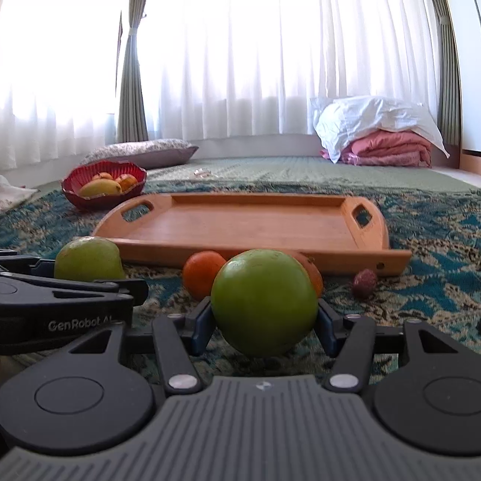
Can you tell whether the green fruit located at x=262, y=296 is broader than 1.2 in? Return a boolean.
True

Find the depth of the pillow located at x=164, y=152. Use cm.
Approximately 138.7 cm.

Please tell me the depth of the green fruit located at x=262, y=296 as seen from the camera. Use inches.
Depth: 4.4 in.

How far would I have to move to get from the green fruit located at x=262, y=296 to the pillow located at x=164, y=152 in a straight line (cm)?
approx 146.6 cm

